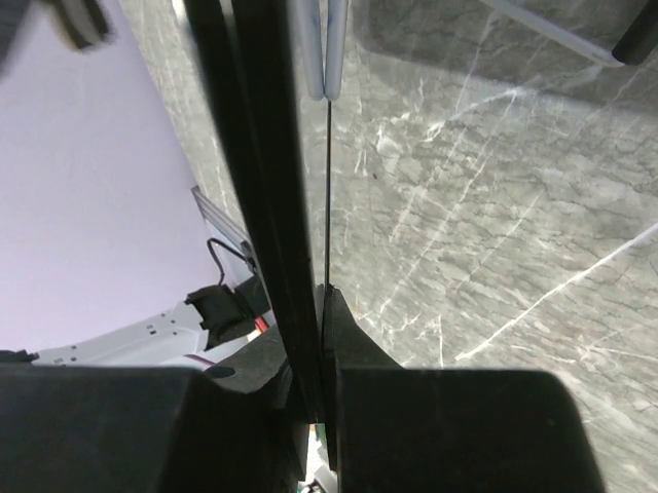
**Question:** Please tell me whether point (396, 33) or point (35, 177) is farther from the camera. Tell me briefly.
**Answer:** Probably point (35, 177).

**Question:** Along the viewing direction, how far away is point (475, 187)? No need to be exact. Answer in a sentence.
**Answer:** The depth is 0.23 metres.

**Question:** Tell me the distance from the viewpoint to point (58, 359). No need to be exact. Answer in a sentence.
**Answer:** Point (58, 359) sits about 0.46 metres away.

**Question:** At what distance from the camera does point (340, 221) appear? No need to be exact. Tell me briefly.
**Answer:** Somewhere near 0.39 metres.

**Question:** does point (89, 289) exceed 1.8 metres in distance from the camera
Answer yes or no.
**Answer:** No.

**Question:** Depth reading at point (344, 109)? No need to be exact. Tell me briefly.
**Answer:** Close to 0.29 metres.

**Question:** how far is point (35, 177) from point (475, 187) in real life
No need to be exact. Tell me briefly.
**Answer:** ~0.69 metres

